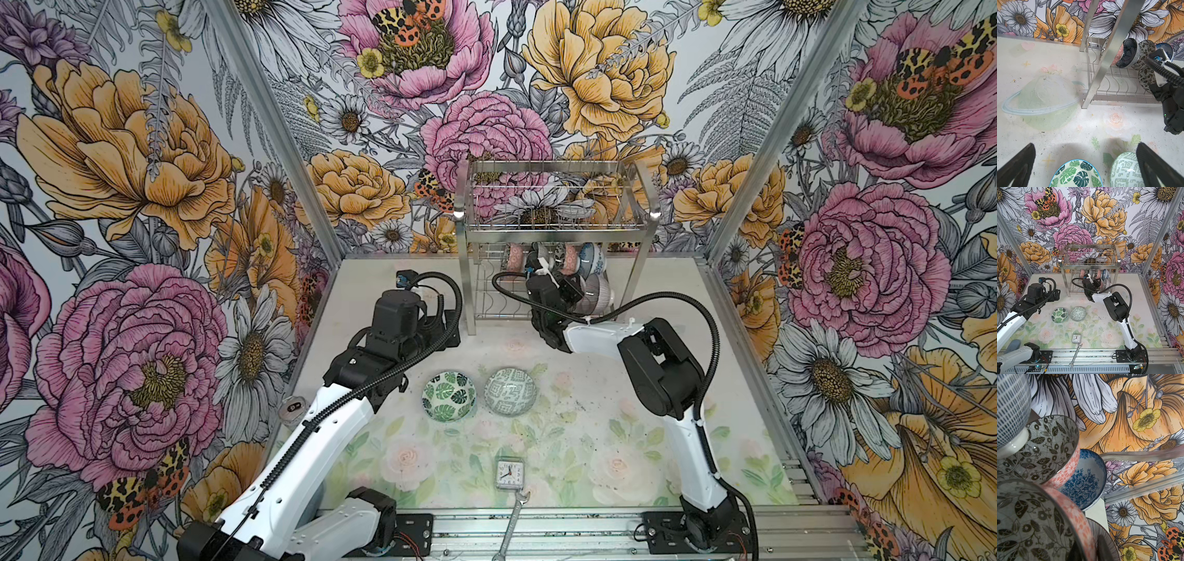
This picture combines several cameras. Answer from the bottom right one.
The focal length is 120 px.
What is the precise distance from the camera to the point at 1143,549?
0.464 metres

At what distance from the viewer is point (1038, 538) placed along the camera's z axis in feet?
0.387

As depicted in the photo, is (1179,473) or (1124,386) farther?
(1179,473)

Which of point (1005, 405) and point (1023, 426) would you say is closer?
point (1005, 405)

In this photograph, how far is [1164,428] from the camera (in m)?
0.329

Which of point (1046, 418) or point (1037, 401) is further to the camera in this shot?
point (1037, 401)

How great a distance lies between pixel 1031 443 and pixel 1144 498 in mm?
538

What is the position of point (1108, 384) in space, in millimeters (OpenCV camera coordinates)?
(34, -147, 233)

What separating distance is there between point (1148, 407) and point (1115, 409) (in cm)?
7.5

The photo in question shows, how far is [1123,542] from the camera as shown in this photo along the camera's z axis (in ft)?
1.676

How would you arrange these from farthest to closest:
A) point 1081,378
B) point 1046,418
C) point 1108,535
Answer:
point 1081,378 → point 1046,418 → point 1108,535

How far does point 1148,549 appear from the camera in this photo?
0.457 meters

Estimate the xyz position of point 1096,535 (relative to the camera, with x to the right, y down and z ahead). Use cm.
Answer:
(0.7, 8.0, 14.2)

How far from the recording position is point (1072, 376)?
8.55 inches

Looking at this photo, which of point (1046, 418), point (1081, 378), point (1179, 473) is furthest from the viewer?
point (1179, 473)

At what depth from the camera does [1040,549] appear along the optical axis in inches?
4.60

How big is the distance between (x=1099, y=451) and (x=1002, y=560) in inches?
12.30

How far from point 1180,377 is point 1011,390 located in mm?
299

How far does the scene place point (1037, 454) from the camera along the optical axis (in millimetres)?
196

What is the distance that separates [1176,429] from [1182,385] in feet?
0.377

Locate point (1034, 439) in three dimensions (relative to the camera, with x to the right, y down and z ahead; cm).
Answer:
(-9.1, -4.2, 19.3)

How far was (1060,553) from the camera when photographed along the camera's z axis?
0.363 feet

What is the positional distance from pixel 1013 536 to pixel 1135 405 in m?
0.306
